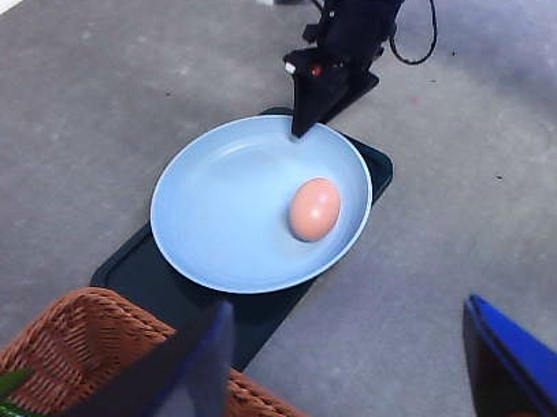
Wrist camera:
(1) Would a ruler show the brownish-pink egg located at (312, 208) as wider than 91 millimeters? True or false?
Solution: False
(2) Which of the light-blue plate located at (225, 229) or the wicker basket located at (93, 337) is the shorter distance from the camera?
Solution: The wicker basket
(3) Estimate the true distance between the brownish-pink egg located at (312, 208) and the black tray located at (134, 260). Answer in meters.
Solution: ~0.169 meters
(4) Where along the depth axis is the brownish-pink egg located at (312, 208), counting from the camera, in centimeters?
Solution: ~55.4 centimeters
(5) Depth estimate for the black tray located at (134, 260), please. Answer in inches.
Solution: ~22.2 inches
